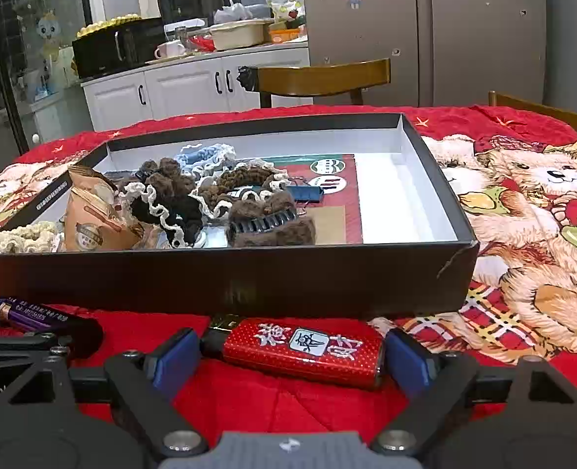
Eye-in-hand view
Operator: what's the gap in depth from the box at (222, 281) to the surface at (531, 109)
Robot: roughly 34.7 cm
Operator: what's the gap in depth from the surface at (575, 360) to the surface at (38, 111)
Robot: roughly 149.0 cm
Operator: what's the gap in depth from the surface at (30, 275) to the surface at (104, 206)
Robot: roughly 3.9 cm
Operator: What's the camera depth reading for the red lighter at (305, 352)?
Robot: roughly 14.5 cm
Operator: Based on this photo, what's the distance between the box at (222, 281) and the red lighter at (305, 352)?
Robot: roughly 5.1 cm
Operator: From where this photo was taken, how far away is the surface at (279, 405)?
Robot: roughly 13.7 cm
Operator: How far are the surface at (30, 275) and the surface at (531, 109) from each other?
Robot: roughly 71.2 cm
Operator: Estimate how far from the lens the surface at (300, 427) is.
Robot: roughly 12.7 cm
